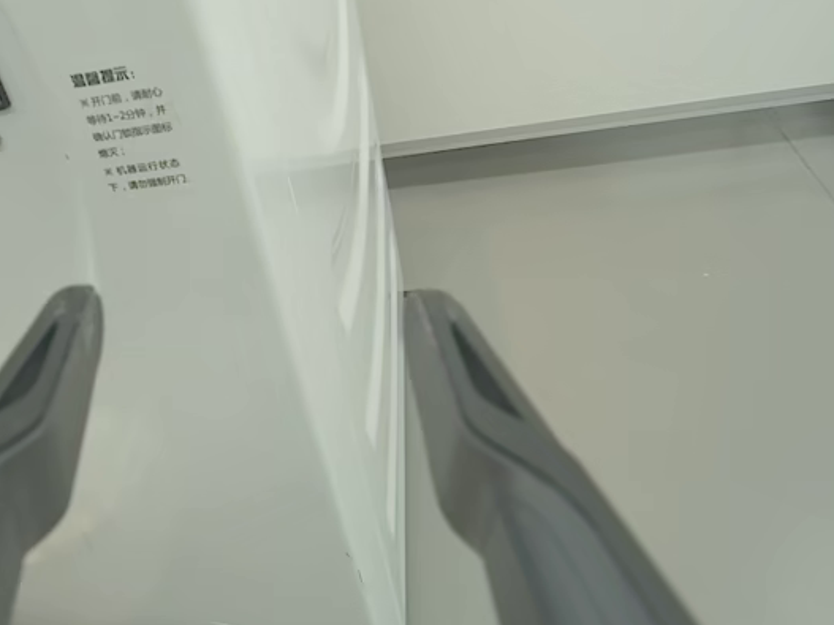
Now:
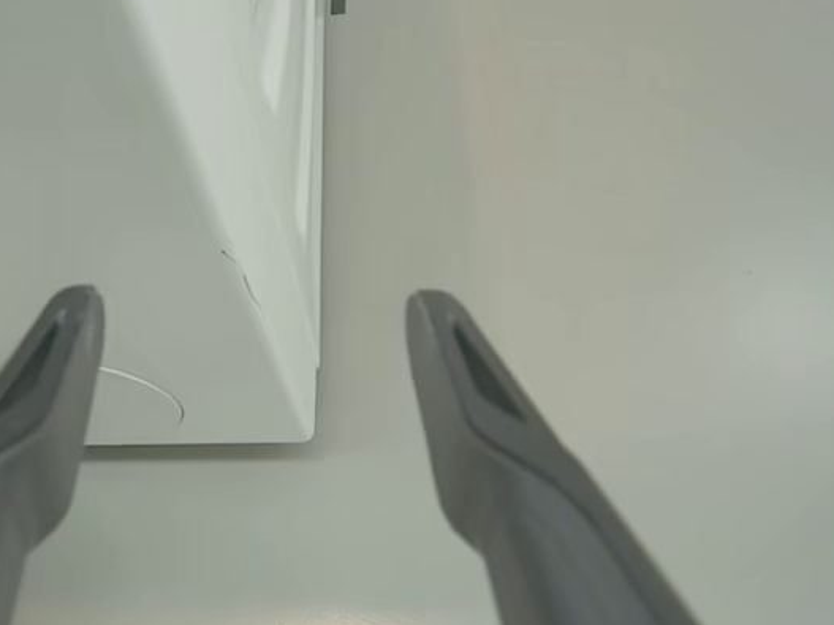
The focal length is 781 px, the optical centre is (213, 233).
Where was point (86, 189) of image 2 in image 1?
[266, 502]
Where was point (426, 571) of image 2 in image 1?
out of view
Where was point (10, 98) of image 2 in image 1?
[234, 452]
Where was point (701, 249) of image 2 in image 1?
[718, 559]
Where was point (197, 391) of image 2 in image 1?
out of view
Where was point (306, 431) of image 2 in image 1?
out of view
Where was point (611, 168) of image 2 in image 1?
[642, 486]
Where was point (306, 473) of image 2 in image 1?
out of view
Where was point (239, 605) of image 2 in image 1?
out of view
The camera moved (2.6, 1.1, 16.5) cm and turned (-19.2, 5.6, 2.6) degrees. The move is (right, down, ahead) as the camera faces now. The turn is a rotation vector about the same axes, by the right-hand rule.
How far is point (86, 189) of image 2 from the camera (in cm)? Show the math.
Match in image 1: (266, 502)
Lens distortion: small
Without the rotation = (266, 502) rotated by (19.2, -5.6, -2.6) degrees = (194, 229)
Parallax in x = 194 - 86 = 108 px
Pixels from centre = 194 - 213 = -19 px
Depth = (focal length * move right - pixels from centre * move ahead) / parallax = (781 * 2.6 - (-19) * 16.5) / 108 = (2030.6 - (-313.5)) / 108 = 2344.1 / 108 = 21.7 cm
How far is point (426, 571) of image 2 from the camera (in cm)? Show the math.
Match in image 1: out of view, so can't triangulate
Estimated depth ≈ 35.0 cm
